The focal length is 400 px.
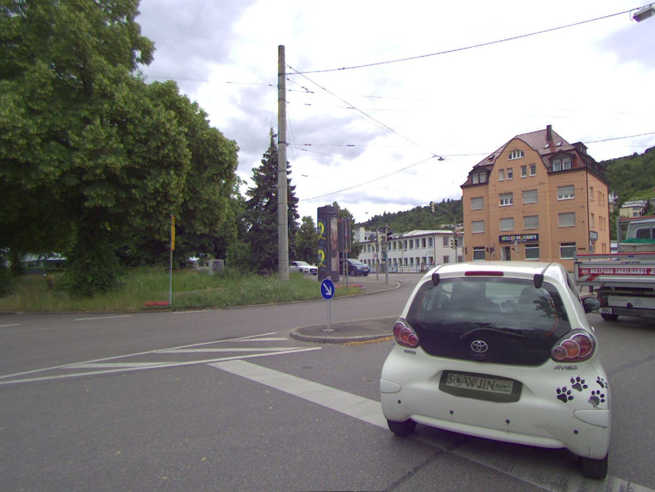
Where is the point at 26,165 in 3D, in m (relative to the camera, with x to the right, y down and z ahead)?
(-10.52, -2.72, 14.59)

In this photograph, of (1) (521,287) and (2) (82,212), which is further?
(2) (82,212)

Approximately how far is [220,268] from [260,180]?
727 cm

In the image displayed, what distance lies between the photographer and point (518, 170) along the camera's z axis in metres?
51.3

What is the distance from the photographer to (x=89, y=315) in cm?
1251

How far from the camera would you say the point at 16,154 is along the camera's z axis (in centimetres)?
1362

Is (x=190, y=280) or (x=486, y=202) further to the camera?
(x=486, y=202)

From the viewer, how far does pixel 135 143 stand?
15538mm

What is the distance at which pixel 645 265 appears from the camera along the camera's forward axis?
7374 millimetres

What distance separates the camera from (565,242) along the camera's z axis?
4768 centimetres

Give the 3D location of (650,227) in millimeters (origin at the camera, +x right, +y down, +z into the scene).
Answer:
(7810, -427, 9439)

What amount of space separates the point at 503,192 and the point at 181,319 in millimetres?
50778

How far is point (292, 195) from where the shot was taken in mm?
33653

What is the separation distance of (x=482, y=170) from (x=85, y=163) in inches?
2002

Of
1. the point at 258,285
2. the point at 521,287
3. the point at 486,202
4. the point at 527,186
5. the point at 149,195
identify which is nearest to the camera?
the point at 521,287

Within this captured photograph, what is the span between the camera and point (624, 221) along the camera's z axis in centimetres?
996

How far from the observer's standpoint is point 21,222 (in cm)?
2294

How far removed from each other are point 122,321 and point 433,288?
9.60m

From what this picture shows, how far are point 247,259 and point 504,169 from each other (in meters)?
37.7

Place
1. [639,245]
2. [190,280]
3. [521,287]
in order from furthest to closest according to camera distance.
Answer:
[190,280] → [639,245] → [521,287]

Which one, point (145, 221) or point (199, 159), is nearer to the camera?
point (145, 221)

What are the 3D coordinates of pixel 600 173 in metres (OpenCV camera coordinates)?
(38.57, -9.79, 55.47)

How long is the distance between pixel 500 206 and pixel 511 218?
7.32 feet
